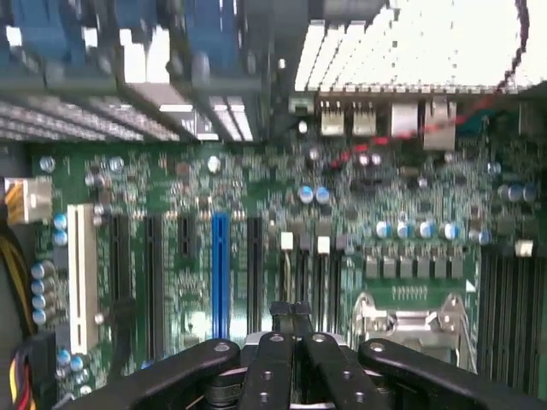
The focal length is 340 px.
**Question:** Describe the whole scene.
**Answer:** A black gripper reaches in from the bottom edge over a green circuit board crowded with small components. The board has long black slots, one blue slot, one cream slot, and a silver metal socket at the lower right. Shiny surfaces and bright light fill the top of the view, and coloured cables run along the left side and across the upper right.

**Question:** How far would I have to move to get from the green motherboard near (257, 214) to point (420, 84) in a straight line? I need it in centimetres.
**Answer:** 11.1 centimetres

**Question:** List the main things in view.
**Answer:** Circuit board, slots, capacitors, metal socket, cables, black gripper

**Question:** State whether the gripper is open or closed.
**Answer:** Closed

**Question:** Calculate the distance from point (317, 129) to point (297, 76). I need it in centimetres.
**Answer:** 5.6 centimetres

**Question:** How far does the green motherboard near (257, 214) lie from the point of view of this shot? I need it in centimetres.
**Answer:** 20.6 centimetres

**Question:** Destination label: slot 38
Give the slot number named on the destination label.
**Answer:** 38

